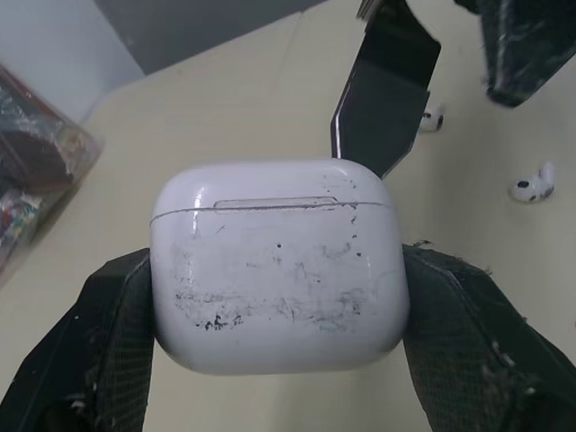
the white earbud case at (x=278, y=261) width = 48 millimetres
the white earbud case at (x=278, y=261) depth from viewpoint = 83 millimetres
